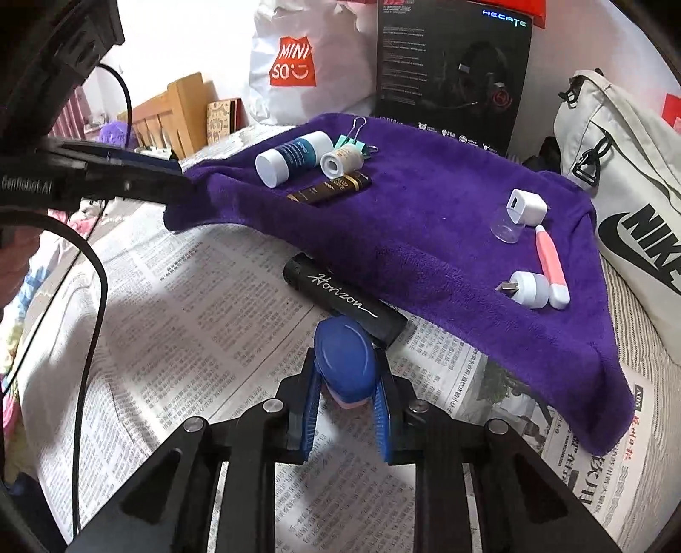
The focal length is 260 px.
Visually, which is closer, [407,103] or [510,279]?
[510,279]

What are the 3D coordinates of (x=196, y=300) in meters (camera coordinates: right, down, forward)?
(-0.101, 0.008, 0.156)

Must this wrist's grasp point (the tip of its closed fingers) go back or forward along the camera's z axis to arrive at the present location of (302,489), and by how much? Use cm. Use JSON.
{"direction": "back", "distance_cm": 3.9}

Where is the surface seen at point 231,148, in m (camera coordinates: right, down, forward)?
(-0.176, -0.216, 0.331)

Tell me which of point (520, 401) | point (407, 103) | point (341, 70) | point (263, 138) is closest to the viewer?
point (520, 401)

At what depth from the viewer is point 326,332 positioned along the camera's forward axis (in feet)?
0.351

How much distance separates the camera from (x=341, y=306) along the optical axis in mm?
140

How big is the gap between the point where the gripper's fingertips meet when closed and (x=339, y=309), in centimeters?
2.8

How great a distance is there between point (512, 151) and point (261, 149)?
384 millimetres

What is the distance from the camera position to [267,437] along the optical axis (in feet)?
0.213

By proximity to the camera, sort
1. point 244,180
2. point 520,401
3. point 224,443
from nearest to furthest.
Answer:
1. point 224,443
2. point 520,401
3. point 244,180

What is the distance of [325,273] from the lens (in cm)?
15.2

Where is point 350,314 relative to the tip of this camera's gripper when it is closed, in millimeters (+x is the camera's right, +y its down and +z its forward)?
(1, -23, 7)

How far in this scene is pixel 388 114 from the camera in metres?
0.335

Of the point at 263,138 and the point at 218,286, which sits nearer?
the point at 218,286

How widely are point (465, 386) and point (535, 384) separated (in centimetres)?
4.3

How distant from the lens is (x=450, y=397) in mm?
117

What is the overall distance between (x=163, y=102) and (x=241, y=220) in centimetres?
101.9

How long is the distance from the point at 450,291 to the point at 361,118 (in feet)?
0.904

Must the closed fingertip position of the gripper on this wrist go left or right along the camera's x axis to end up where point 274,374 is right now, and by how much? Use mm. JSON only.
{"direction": "left", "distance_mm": 38}

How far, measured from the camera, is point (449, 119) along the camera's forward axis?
289mm

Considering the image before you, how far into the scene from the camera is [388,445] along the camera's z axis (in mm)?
63

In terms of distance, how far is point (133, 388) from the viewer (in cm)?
11.0

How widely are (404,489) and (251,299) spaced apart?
0.137 metres

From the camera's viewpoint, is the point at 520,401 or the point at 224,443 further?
the point at 520,401

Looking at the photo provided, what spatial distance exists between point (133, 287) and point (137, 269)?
0.022 metres

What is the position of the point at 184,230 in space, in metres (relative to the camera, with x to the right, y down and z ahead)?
(-0.151, -0.054, 0.205)
